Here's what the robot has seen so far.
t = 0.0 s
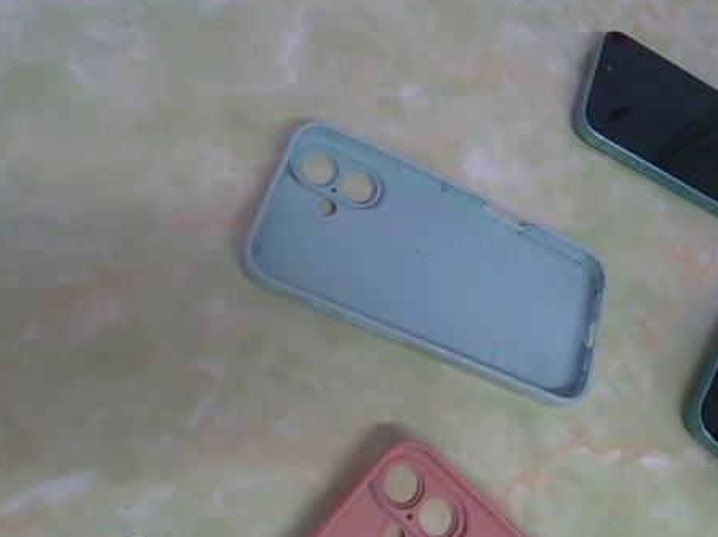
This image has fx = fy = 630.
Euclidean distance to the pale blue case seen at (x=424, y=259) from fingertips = 17.9 centimetres.
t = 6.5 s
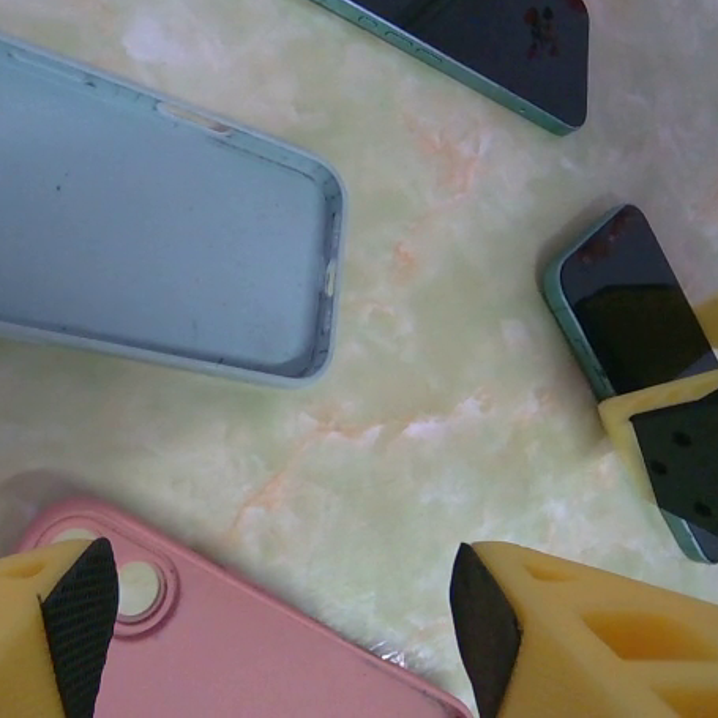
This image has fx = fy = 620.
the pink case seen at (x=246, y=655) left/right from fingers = Left 1.0 centimetres.
